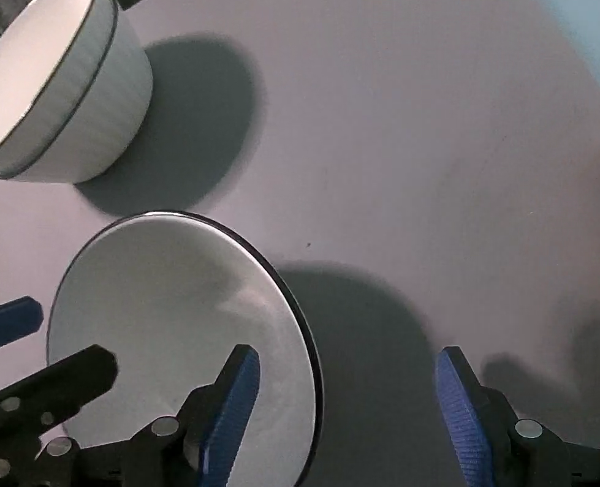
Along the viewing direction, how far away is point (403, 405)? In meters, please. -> ~0.147 m
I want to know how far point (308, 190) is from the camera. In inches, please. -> ~6.7 in
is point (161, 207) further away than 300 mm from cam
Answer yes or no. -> no
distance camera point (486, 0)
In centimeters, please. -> ~16.2 cm
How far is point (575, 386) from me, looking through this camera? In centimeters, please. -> ~12.7 cm
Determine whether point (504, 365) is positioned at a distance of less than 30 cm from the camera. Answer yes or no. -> yes
